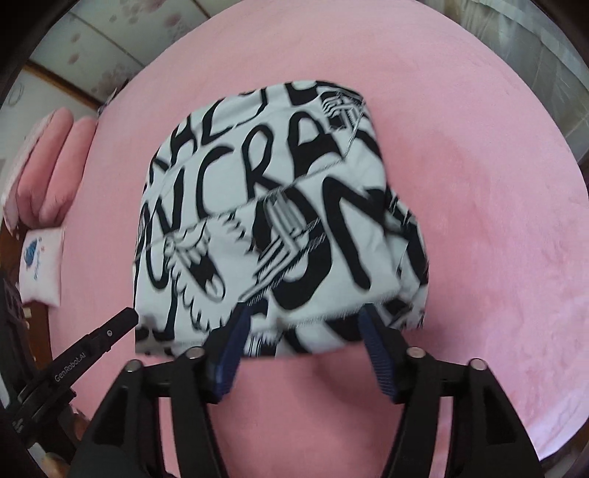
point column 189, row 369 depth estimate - 0.066 m.
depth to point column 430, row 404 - 0.048 m.
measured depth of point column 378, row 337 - 0.089 m.
